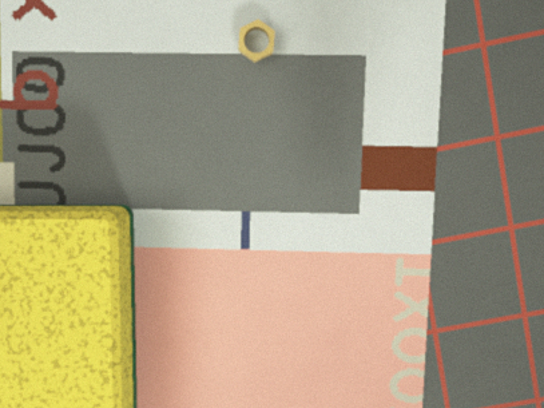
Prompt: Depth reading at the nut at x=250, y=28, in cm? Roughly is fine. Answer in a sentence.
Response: The camera is 20 cm from the nut at x=250, y=28.

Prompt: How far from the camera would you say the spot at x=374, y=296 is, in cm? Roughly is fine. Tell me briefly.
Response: Roughly 21 cm.

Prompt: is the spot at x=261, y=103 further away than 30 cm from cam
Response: No

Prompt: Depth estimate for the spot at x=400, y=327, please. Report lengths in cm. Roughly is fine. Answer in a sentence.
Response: It's about 21 cm away.

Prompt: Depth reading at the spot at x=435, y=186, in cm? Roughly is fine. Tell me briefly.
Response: Somewhere near 21 cm.

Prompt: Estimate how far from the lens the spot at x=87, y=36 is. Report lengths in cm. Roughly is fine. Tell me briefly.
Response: Roughly 20 cm from the viewpoint.

